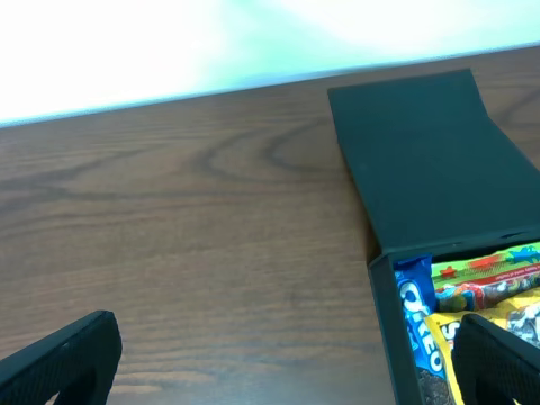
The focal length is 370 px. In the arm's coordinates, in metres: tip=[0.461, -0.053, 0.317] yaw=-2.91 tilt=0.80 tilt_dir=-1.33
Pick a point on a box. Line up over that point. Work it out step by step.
Box: at (459, 198)
Spot straight below the gripper: (285, 332)
Offset right in the image ≈ 0.182 m
Offset up in the image ≈ 0.134 m
Image right, in the arm's axes = (cos(yaw), sin(yaw)) = (cos(-2.91), sin(-2.91)) = (-0.973, -0.230)
Image up, in the arm's axes = (-sin(yaw), cos(yaw)) = (0.230, -0.973)
Move = offset right · image right + offset up · image up = 0.182 · (-0.973, -0.230) + 0.134 · (0.230, -0.973) = (-0.146, -0.172) m
Goal = tip + move = (0.461, -0.053) + (-0.146, -0.172) = (0.315, -0.225) m
Distance to move = √((-0.146)² + (-0.172)²) = 0.226 m
Lined up before moving (within 0.02 m)? 0.226 ≥ 0.02, so no
